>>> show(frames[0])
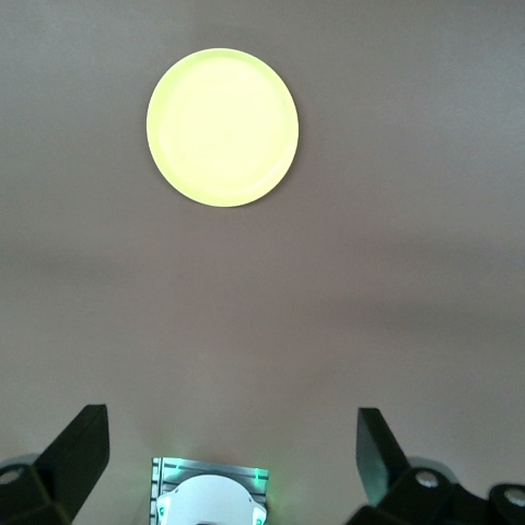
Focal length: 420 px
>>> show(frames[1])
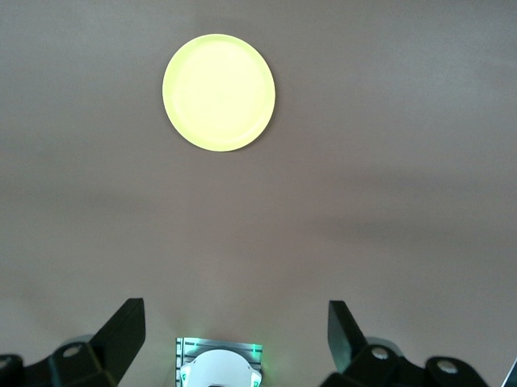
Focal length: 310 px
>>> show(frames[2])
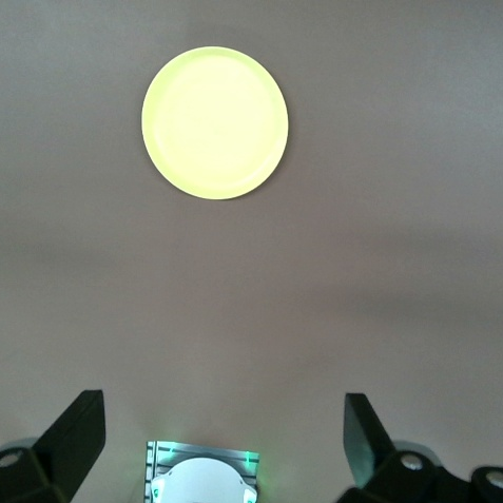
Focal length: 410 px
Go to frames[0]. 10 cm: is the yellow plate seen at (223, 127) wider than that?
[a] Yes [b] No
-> a
